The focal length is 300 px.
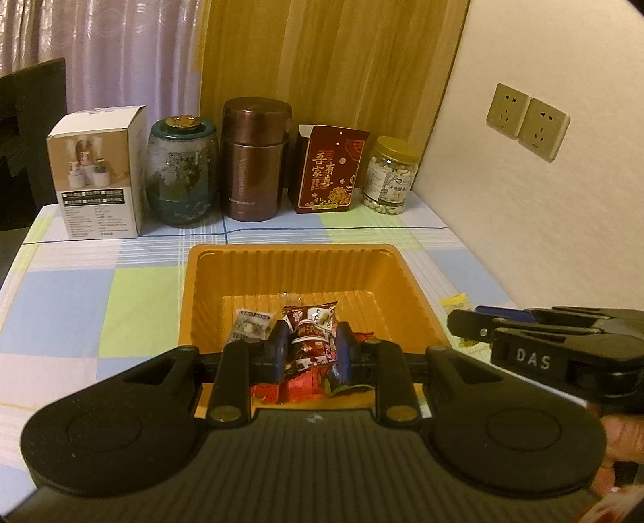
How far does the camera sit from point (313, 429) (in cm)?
5.6

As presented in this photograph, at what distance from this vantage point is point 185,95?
1067 mm

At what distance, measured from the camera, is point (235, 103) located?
1.334 feet

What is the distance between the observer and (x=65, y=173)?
0.999ft

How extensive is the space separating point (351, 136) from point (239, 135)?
7.22 inches

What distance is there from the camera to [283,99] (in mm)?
481

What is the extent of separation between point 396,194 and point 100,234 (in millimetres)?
538

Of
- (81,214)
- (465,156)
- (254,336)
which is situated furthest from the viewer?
(465,156)

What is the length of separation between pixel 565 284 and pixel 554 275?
0.087ft

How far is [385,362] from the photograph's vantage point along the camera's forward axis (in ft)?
0.284

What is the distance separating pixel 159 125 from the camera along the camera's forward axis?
380 millimetres

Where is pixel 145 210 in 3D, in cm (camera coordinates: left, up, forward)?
(29.6, 7.7, 46.6)

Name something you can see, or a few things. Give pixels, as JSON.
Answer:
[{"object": "red-and-white snack packet", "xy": [310, 342]}]

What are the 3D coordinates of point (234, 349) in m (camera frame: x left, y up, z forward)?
(0.026, -0.031, 0.093)

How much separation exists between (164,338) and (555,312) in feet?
1.218

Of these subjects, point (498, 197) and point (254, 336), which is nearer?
point (254, 336)

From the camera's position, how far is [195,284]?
0.979ft

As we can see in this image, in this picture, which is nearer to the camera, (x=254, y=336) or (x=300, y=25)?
(x=254, y=336)
